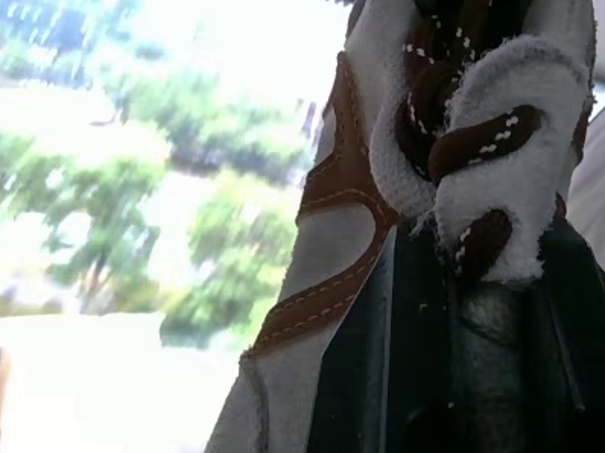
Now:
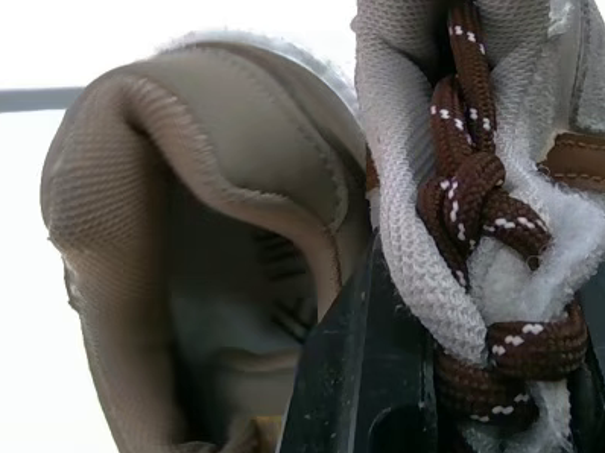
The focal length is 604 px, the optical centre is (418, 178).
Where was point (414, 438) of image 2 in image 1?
on the gripper
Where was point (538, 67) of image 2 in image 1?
moved
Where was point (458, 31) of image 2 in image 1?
moved
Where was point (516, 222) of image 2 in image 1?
moved
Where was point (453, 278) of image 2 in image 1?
moved
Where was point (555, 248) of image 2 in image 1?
moved
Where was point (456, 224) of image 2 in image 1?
moved
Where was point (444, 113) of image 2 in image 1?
moved
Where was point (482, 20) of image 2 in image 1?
moved
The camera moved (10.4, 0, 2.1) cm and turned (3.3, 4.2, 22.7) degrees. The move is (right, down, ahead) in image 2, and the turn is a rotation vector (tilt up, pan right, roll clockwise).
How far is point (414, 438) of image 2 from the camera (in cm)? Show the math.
Same point in image 1: it moves with the camera, so can't triangulate
Estimated depth: about 5.8 cm
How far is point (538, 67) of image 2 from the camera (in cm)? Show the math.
Same point in image 1: it moved, so can't triangulate
Estimated depth: about 7.5 cm
